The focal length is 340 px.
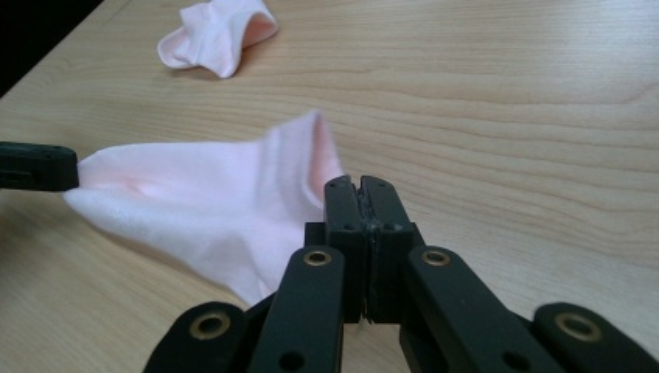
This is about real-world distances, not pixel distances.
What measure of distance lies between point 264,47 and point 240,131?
0.282ft

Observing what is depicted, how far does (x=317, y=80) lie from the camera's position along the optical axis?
0.221 meters

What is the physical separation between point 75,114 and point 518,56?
369 millimetres

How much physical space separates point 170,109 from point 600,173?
27.2 centimetres

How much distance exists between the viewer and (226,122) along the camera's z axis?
0.758 feet

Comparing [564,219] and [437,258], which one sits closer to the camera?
[437,258]

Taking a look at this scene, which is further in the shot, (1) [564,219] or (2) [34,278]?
(2) [34,278]

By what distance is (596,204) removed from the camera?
12.6 centimetres

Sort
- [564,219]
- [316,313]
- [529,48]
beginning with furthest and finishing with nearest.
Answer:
[529,48]
[564,219]
[316,313]

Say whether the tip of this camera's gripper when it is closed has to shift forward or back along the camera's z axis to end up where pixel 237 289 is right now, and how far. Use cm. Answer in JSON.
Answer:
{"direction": "forward", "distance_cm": 4.5}

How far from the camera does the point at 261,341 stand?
50 millimetres

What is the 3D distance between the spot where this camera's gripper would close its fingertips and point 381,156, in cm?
6.6

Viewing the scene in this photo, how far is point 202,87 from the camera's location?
265mm

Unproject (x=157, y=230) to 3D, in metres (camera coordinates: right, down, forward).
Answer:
(-0.090, 0.024, 0.177)

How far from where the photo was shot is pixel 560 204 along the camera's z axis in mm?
130

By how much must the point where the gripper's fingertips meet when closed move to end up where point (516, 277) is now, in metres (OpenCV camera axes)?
(0.060, 0.027, 0.010)

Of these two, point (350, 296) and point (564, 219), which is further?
point (564, 219)

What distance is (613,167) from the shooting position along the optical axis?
0.430 ft

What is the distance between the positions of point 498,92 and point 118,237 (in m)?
0.229

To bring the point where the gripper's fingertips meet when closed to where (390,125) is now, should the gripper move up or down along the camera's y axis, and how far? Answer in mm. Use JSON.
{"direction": "up", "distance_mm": 39}

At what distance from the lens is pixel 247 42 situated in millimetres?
266

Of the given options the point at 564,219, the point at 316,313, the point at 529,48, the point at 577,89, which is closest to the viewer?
the point at 316,313

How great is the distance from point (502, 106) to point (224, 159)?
0.144 m

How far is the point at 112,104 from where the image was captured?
30.3cm

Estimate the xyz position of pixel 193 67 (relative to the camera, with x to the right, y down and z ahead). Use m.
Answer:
(-0.115, -0.101, 0.286)

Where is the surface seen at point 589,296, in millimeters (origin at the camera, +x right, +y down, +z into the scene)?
(87, 37, 112)
